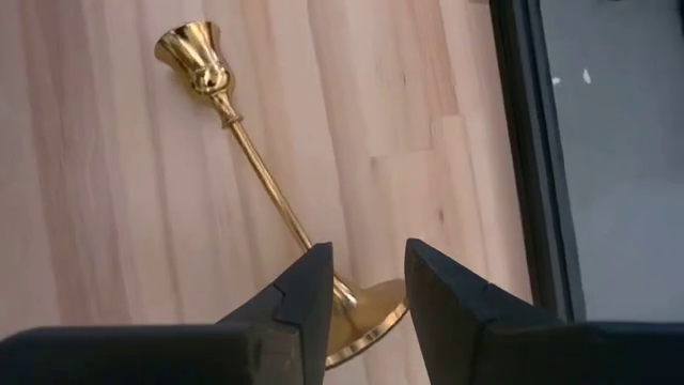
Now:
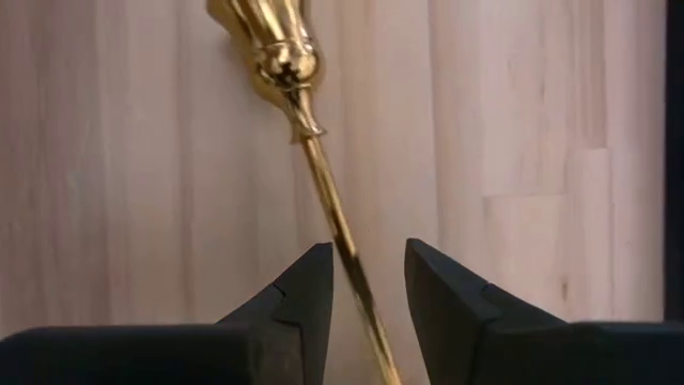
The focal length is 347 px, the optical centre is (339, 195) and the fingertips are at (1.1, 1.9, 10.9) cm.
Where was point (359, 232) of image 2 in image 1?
[281, 187]
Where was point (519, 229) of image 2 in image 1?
[400, 176]
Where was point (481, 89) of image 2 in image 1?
[357, 83]
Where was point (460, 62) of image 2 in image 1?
[339, 66]
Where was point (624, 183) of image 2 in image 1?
[477, 137]
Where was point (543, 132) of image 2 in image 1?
[408, 108]
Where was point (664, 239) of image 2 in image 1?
[514, 170]
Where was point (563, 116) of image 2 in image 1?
[422, 96]
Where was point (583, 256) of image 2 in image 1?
[452, 190]
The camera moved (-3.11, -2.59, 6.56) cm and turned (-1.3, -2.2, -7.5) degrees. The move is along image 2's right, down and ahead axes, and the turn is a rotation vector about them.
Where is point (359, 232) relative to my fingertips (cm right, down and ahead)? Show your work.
In image 1: (281, 187)
Lens distortion: small
Without the rotation = (281, 187) rotated by (1.3, 2.2, 7.5) degrees = (297, 173)
Disparity in x = 297 − 359 = -62 px
Pixels from centre = 297 − 339 = -42 px
Depth = (focal length × move right − pixels from centre × move ahead) ÷ disparity = (347 × (-3.11) − (-42) × 6.56) ÷ (-62) = (-1079.17 − (-275.52)) ÷ (-62) = -803.65 ÷ (-62) = 13.0 cm
Right of the camera = (x − centre x) × depth ÷ focal length = (359 − 339) × 13.0 ÷ 347 = 0.7 cm
Down from the camera = (y − centre y) × depth ÷ focal length = (232 − 195) × 13.0 ÷ 347 = 1.4 cm
From the fingertips = (right, down, depth) − fingertips = (0.7, 1.4, 13.0) − (1.1, 1.9, 10.9) = (-0.4, -0.5, 2.1) cm
Would the fingertips close on that exact spot? no
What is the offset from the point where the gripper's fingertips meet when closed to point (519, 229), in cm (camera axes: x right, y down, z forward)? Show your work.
In image 1: (400, 176)
Lens distortion: small
Without the rotation = (400, 176) rotated by (1.3, 2.2, 7.5) degrees = (416, 177)
Disparity in x = 416 − 519 = -103 px
Pixels from centre = 416 − 339 = 77 px
Depth = (focal length × move right − pixels from centre × move ahead) ÷ disparity = (347 × (-3.11) − 77 × 6.56) ÷ (-103) = (-1079.17 − 505.12) ÷ (-103) = -1584.29 ÷ (-103) = 15.4 cm
Right of the camera = (x − centre x) × depth ÷ focal length = (519 − 339) × 15.4 ÷ 347 = 8.0 cm
Down from the camera = (y − centre y) × depth ÷ focal length = (229 − 195) × 15.4 ÷ 347 = 1.5 cm
From the fingertips = (right, down, depth) − fingertips = (8.0, 1.5, 15.4) − (1.1, 1.9, 10.9) = (6.9, -0.4, 4.5) cm
Would the fingertips close on that exact spot? no
